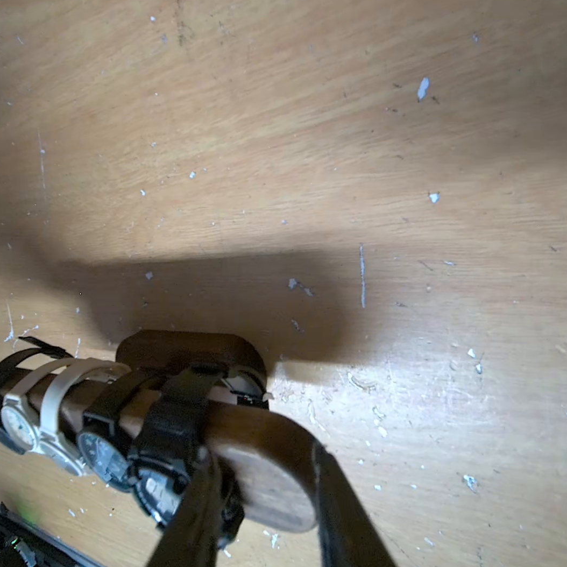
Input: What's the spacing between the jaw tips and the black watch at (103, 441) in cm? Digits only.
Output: 10.9
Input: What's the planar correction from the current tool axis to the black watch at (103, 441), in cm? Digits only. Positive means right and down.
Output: [-7.5, 5.7]
